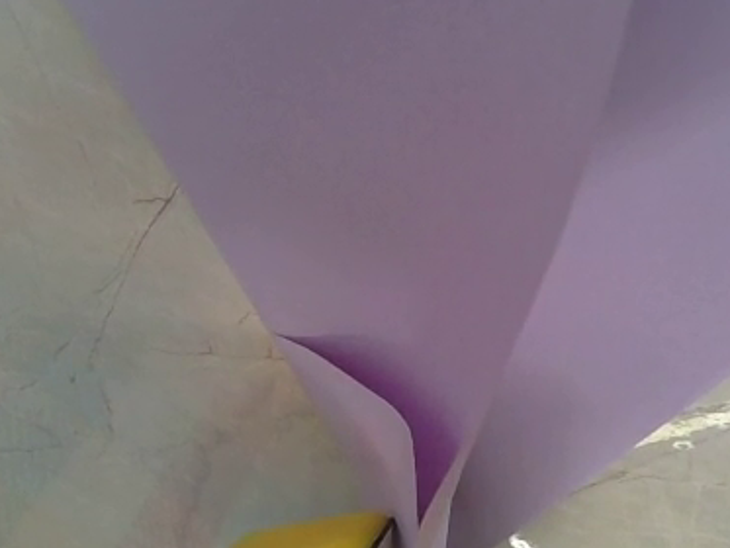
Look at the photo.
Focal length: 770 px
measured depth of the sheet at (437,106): 109 millimetres
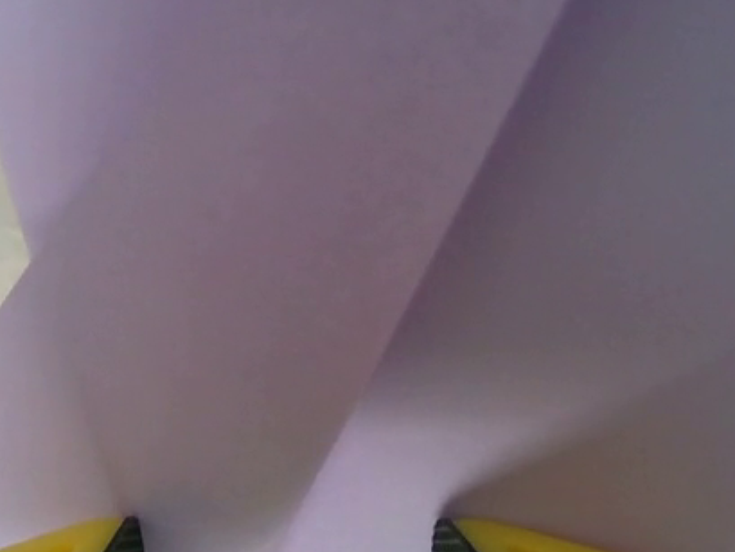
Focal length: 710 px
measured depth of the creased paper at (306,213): 75 millimetres
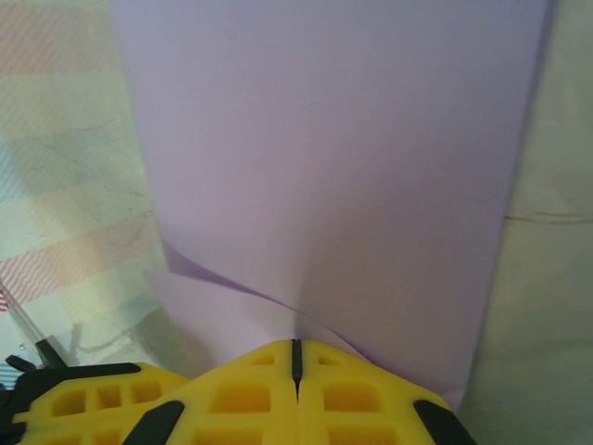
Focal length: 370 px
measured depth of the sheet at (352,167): 67 millimetres
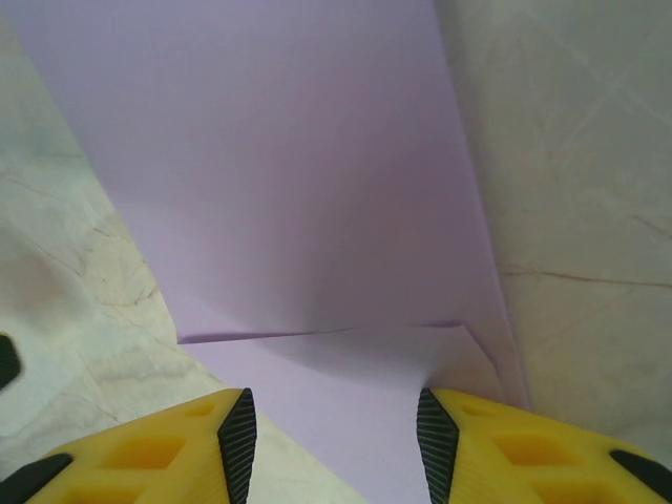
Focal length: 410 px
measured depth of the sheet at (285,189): 90 millimetres
